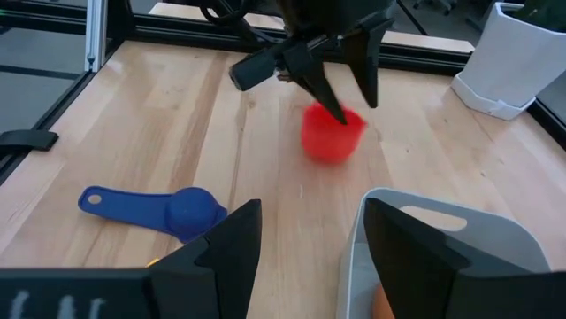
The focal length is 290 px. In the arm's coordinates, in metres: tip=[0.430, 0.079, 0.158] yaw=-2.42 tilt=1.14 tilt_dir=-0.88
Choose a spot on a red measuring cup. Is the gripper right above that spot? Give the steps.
Red measuring cup: at (332, 133)
Where the gripper would land: below the image
Offset right in the image ~ 0.049 m
Offset up in the image ~ 0.181 m
Image right, in the arm's axes = (cos(yaw), sin(yaw)) = (cos(-2.42), sin(-2.42)) = (-0.751, -0.661)
Image up, in the arm's axes = (-sin(yaw), cos(yaw)) = (0.661, -0.751)
Move = offset right * image right + offset up * image up = 0.049 * (-0.751, -0.661) + 0.181 * (0.661, -0.751) = (0.083, -0.168) m
New position = tip + move = (0.430, 0.079) + (0.083, -0.168) = (0.513, -0.089) m
Length of the move = sqrt(0.083**2 + (-0.168)**2) = 0.187 m
Lined up (within 0.02 m)? 0.187 >= 0.02, so no
